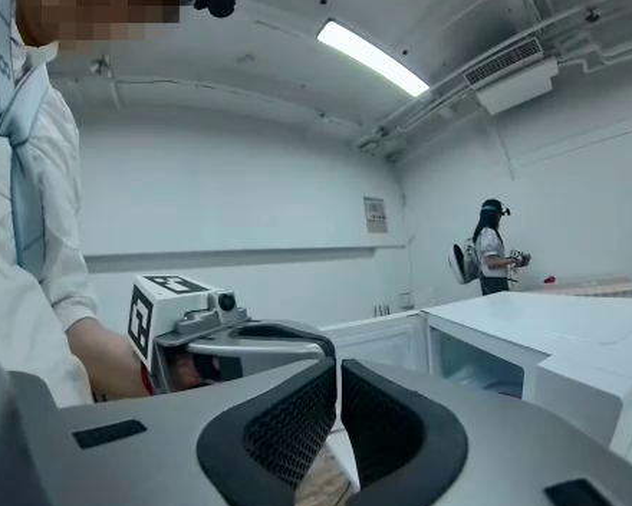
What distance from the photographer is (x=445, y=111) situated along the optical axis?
2.294 metres

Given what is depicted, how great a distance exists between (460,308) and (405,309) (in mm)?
3111

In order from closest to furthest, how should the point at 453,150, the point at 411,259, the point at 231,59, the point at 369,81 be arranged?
1. the point at 231,59
2. the point at 369,81
3. the point at 453,150
4. the point at 411,259

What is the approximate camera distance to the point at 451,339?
17.44 inches

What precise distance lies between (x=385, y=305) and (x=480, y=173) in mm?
2268

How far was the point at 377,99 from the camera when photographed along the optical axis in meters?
2.381

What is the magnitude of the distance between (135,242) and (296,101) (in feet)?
7.127

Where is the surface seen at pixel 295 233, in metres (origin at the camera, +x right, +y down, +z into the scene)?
(-0.241, -0.222, 2.490)

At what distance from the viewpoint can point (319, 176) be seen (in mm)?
2720

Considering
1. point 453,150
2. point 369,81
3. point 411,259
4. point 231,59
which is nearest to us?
point 231,59

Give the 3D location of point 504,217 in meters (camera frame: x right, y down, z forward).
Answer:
(2.273, -0.431, 2.053)

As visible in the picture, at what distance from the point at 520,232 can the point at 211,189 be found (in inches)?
137.17

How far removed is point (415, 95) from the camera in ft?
5.741

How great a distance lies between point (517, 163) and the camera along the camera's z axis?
183.4 centimetres

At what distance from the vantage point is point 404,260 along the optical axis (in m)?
3.305

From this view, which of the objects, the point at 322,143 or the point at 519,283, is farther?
the point at 322,143

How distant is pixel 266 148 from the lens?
242.0 cm

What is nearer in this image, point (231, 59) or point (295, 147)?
point (231, 59)

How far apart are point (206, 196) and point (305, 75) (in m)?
1.678

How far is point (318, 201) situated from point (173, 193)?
5.310 ft

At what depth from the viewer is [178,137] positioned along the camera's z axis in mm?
1971

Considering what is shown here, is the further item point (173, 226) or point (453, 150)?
point (453, 150)

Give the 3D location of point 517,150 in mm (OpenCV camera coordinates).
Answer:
(2372, -1243, 1807)
